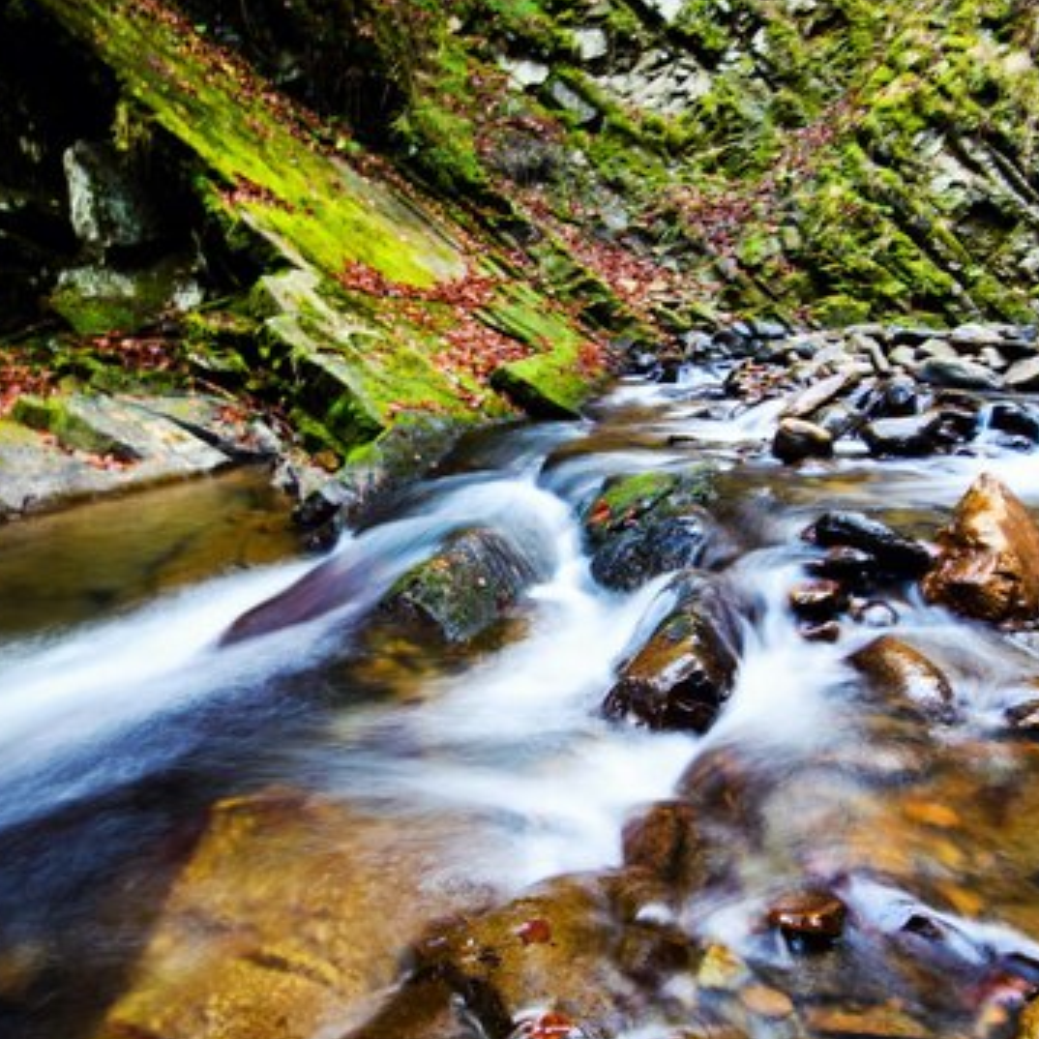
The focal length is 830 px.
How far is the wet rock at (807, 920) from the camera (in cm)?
241.4
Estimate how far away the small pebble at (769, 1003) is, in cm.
221.1
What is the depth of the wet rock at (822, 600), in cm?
443.4
